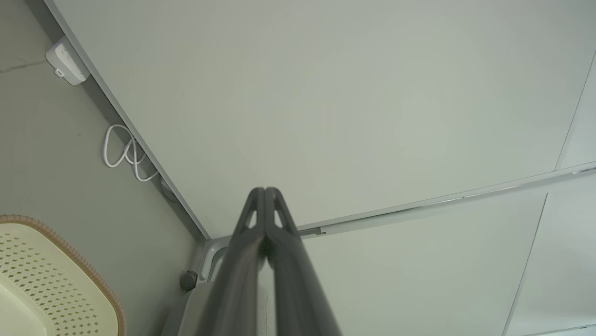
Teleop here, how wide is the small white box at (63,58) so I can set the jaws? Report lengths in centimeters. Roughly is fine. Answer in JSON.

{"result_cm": 7}

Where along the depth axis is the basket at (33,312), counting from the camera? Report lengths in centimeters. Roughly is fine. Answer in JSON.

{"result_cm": 40}

